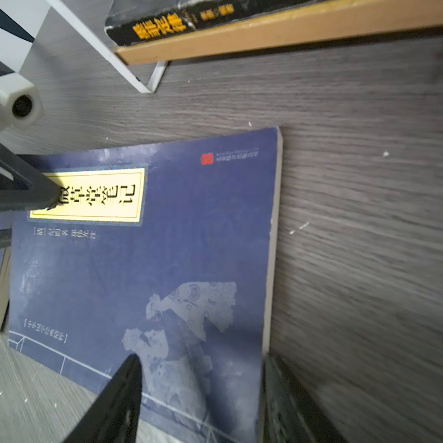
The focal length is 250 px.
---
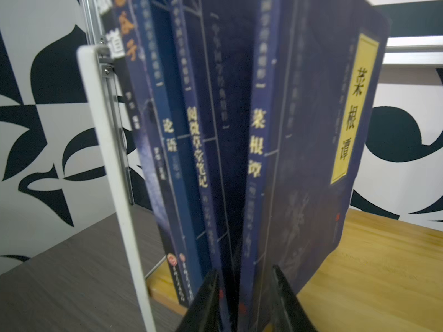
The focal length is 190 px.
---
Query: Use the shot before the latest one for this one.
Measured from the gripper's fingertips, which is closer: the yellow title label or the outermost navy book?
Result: outermost navy book
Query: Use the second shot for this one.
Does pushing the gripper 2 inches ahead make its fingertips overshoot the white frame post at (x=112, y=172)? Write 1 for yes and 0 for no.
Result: 1
